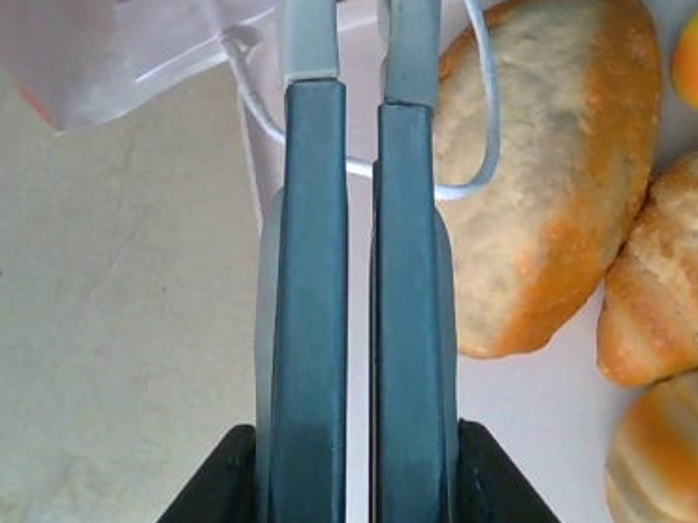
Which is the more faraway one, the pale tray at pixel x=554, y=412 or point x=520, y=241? the pale tray at pixel x=554, y=412
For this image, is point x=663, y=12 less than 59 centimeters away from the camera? yes
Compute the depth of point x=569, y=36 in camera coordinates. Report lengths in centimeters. 25.5 centimeters
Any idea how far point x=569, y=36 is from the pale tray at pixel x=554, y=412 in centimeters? 15.0 centimeters
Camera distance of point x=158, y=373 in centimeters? 35.8 centimeters
